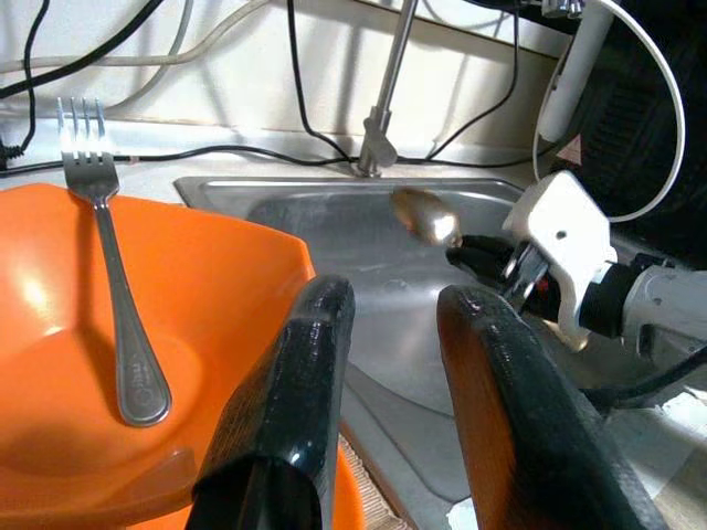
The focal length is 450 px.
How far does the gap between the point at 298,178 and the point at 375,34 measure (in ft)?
0.734

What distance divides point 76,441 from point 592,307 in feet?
0.981

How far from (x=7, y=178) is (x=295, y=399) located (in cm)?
44.9

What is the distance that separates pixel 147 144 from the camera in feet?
1.574

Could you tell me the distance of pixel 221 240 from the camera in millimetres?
257

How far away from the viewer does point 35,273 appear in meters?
0.229

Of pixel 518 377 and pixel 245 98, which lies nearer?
pixel 518 377

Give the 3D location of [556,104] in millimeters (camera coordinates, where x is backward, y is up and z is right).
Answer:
(-696, 255, 311)

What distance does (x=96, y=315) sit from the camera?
9.34 inches

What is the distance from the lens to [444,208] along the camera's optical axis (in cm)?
32.4

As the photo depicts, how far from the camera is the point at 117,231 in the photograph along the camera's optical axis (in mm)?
254

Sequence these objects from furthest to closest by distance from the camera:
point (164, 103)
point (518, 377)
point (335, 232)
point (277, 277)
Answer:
point (335, 232), point (164, 103), point (277, 277), point (518, 377)

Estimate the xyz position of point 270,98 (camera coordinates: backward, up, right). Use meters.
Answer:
(-0.551, 0.208, -0.109)

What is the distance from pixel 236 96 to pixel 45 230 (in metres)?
0.343

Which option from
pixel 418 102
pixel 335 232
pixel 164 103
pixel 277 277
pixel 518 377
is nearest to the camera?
pixel 518 377

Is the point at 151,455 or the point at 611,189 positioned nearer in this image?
the point at 151,455

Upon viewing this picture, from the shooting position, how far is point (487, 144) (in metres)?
0.808

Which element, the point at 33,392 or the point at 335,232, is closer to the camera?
the point at 33,392

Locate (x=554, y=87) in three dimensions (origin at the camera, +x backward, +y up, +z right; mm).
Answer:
(-700, 283, 309)

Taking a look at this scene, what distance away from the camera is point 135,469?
18.6 centimetres

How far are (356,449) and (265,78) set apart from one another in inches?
18.05

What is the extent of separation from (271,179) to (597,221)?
0.348m

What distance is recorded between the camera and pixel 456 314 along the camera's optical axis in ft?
0.293
